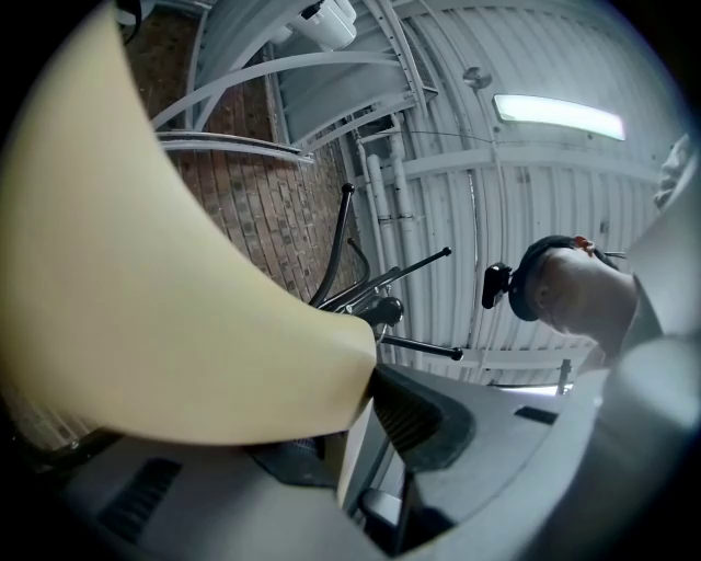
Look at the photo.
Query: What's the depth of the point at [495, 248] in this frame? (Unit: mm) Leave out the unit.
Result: 1189
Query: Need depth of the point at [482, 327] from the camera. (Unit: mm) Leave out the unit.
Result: 1476
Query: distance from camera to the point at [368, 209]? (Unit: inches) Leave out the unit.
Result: 52.3
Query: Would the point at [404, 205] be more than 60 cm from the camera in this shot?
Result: yep
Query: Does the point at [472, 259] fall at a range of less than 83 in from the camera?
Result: yep
